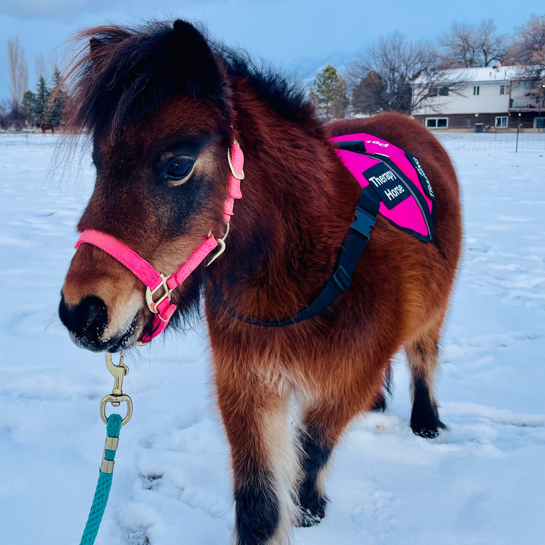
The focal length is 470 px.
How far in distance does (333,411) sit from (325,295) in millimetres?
573

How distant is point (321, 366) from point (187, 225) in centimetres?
74

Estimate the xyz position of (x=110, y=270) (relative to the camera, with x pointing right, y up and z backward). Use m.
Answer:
(-0.44, 0.01, -1.29)

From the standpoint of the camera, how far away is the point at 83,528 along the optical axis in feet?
6.49

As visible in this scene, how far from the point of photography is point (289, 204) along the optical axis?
5.49ft

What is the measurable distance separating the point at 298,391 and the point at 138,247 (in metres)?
0.91

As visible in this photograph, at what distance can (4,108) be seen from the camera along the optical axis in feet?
166

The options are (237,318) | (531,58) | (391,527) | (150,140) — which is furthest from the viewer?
(531,58)

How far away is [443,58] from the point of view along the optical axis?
4541 centimetres

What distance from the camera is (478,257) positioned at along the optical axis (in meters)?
5.70

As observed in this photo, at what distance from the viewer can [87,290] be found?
4.14ft

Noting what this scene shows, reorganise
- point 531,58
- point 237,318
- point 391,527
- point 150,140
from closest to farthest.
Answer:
point 150,140 < point 237,318 < point 391,527 < point 531,58

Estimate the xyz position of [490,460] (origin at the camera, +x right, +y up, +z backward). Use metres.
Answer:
(1.12, -0.96, -2.42)

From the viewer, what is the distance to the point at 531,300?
14.2 ft

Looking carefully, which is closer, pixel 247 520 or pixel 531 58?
pixel 247 520

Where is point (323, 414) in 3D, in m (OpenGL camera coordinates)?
(0.21, -0.59, -1.96)

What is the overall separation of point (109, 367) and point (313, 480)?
44.3 inches

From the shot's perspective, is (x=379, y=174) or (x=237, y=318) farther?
(x=379, y=174)

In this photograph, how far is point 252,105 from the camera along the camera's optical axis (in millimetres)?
1637

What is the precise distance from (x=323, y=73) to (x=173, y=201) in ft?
157

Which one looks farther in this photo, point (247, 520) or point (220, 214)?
point (247, 520)

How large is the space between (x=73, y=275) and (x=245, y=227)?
21.7 inches

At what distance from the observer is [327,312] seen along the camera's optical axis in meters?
1.71
